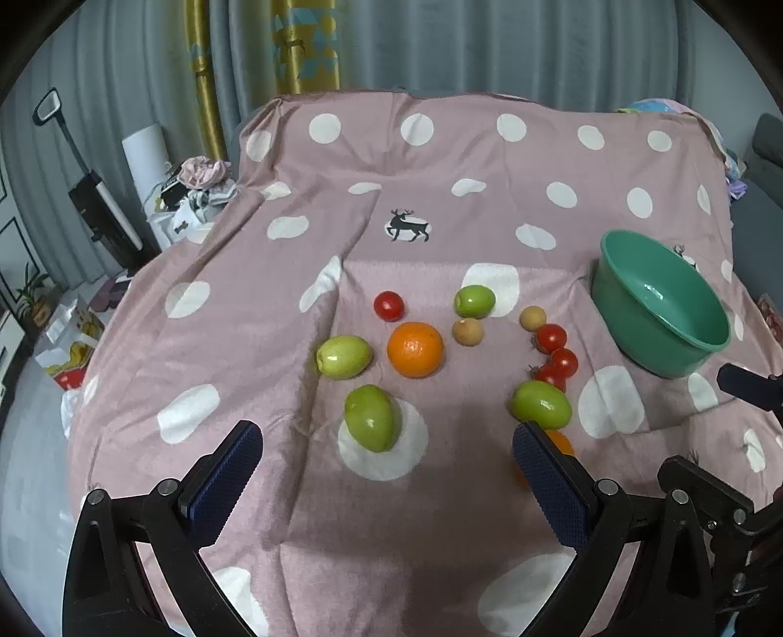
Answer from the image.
1. Based on the photo, is the orange seen at column 414, row 350 too wide to grip with fingers that open to 30 millimetres?
(A) Yes
(B) No
(A)
2. Look at the small red tomato seen at column 550, row 337: is the green fruit seen at column 371, row 410 to its left or its right in the photo?
(A) right
(B) left
(B)
3. From the camera's view, to reach the orange seen at column 414, row 350, which way must the small red tomato seen at column 550, row 337 travel horizontally?
(A) right
(B) left
(B)
